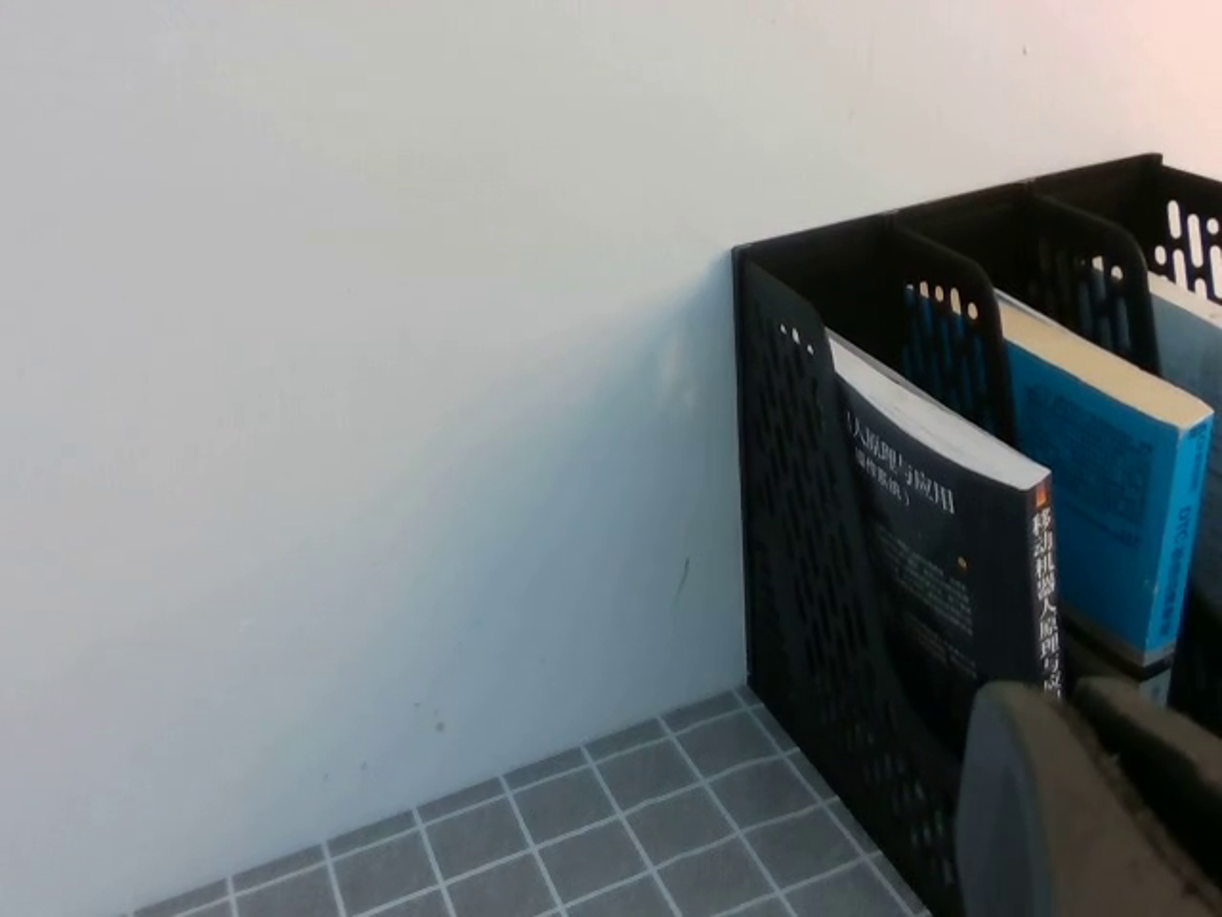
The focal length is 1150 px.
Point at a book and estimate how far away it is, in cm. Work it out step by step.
Location: (1121, 438)
Edges: (1104, 351), (1143, 666)
Apparent size = sqrt((1143 - 1104)^2 + (666 - 351)^2) = 317 px
True size: about 13.5 cm
Distance = focal length * true size / apparent size = 1150 * 13.5 / 317 = 49.0 cm
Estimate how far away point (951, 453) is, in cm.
43.2
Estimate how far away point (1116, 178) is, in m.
0.64
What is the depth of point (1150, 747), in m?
0.09
